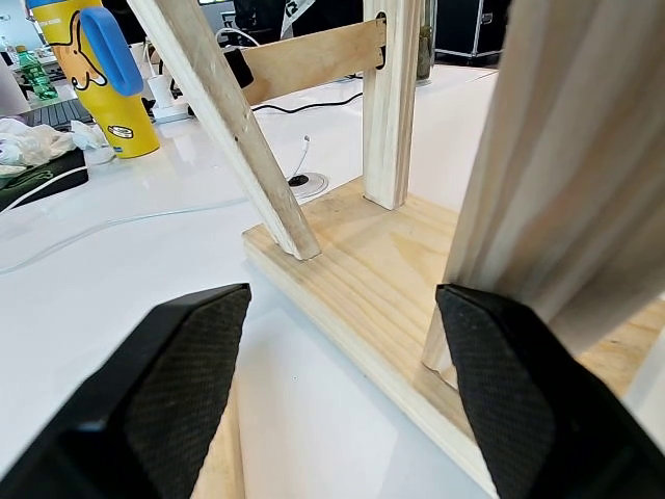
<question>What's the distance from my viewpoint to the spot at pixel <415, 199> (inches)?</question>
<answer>10.2</answer>
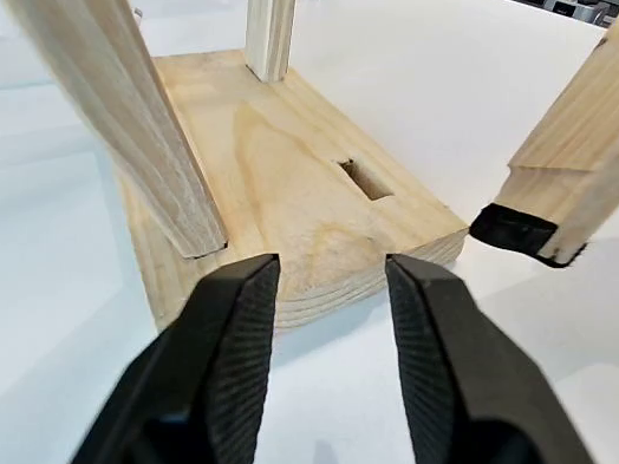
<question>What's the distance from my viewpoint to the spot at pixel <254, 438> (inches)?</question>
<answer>3.0</answer>
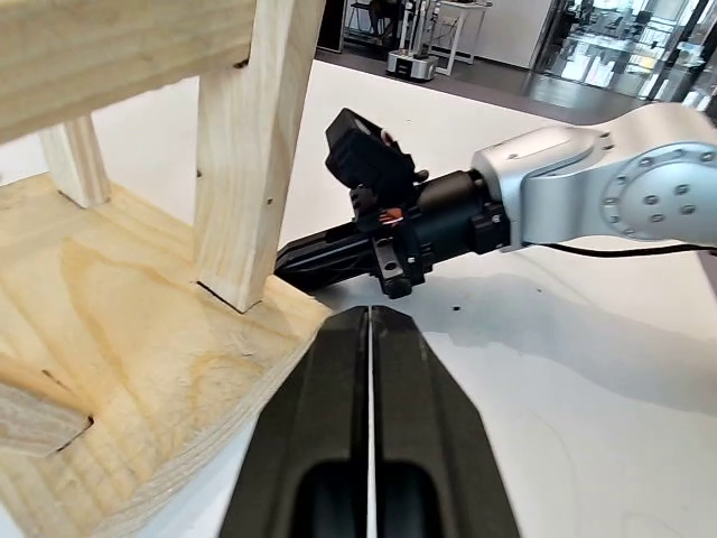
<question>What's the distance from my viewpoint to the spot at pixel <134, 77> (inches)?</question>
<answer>3.5</answer>
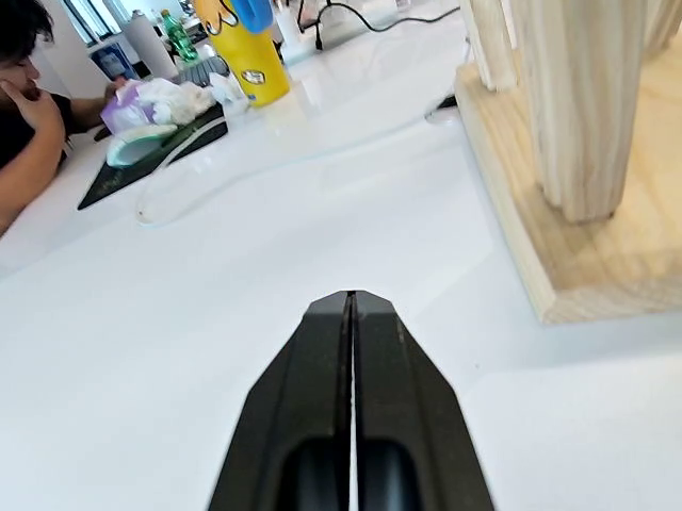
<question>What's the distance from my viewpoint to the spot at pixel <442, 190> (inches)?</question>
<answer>8.3</answer>
